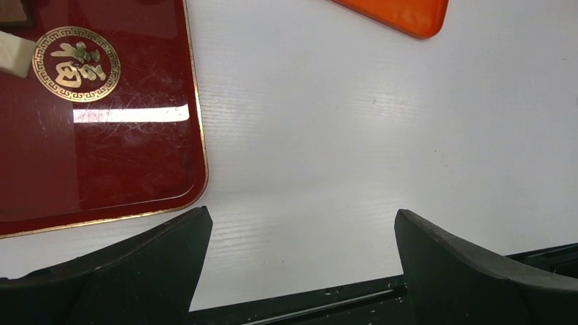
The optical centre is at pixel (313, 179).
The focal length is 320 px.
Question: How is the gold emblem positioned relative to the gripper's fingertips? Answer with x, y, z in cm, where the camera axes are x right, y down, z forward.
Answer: [-17.4, -10.4, 8.6]

